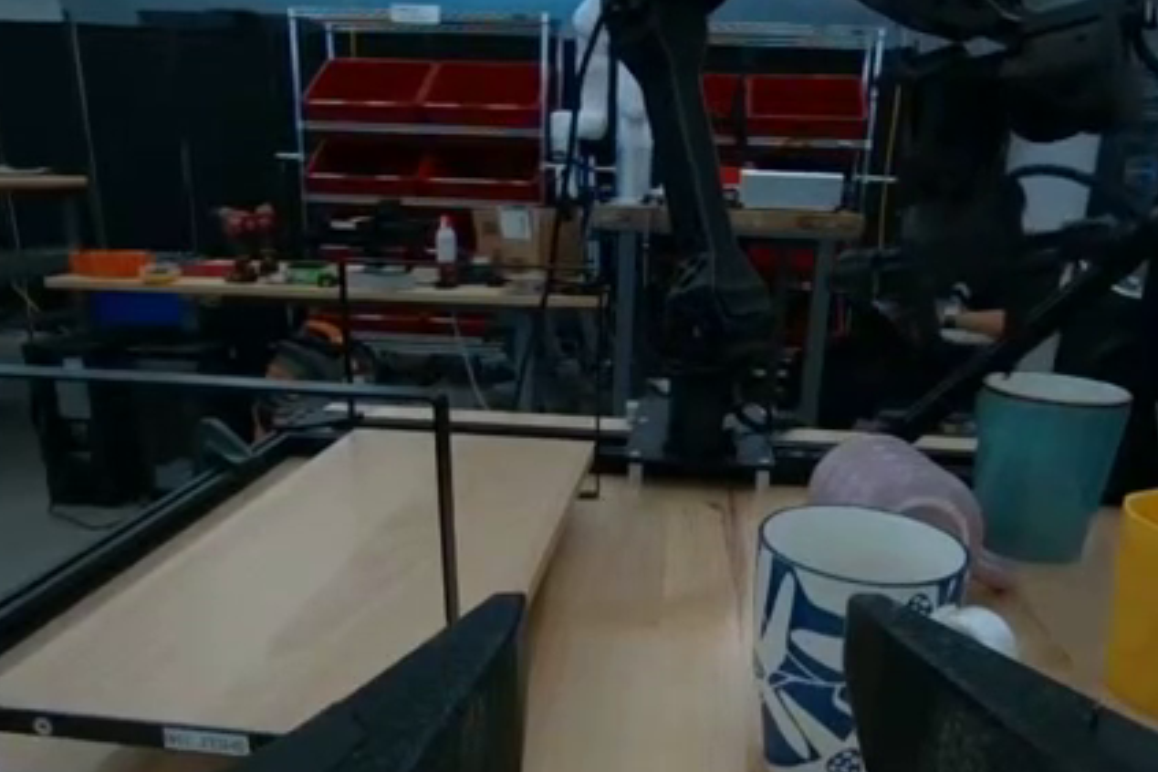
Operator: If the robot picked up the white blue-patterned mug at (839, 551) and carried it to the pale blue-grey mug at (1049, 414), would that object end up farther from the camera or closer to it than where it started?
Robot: Farther
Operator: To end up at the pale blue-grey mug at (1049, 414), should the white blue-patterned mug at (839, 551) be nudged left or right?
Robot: Right
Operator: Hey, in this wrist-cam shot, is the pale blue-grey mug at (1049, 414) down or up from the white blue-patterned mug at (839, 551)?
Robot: Up
